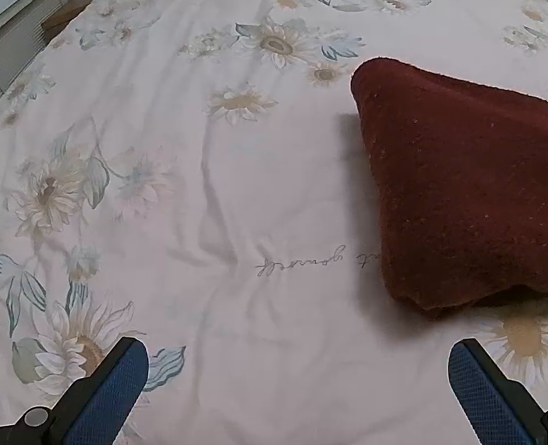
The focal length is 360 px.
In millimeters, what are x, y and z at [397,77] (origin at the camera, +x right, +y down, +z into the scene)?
(105, -127, 280)

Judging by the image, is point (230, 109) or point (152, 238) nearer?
point (152, 238)

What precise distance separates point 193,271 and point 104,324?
91mm

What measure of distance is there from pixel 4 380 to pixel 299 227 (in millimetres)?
322

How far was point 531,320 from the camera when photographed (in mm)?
228

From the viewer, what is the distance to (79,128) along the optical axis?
434 mm

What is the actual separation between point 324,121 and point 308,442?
0.308m

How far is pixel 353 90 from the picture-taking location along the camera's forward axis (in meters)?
0.315

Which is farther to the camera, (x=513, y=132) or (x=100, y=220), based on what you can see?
(x=100, y=220)

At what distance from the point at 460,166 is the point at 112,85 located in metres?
0.500

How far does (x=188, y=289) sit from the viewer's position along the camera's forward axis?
0.283m

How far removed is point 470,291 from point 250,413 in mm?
170

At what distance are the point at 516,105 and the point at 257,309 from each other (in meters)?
0.300

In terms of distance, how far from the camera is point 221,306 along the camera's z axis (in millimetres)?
272

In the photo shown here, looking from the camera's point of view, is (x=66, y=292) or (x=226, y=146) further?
(x=226, y=146)

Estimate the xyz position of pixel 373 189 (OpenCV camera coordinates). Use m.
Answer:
(0.090, -0.030, 0.315)

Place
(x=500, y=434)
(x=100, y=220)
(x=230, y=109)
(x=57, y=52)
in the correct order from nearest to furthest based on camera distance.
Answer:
(x=500, y=434), (x=100, y=220), (x=230, y=109), (x=57, y=52)

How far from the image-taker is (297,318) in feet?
0.856

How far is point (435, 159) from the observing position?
22.7 cm

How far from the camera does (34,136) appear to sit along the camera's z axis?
0.447 metres

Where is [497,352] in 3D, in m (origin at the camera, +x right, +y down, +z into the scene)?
(0.168, 0.098, 0.220)

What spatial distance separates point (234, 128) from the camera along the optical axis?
0.383 meters

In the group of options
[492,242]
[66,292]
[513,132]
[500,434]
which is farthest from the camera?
[66,292]
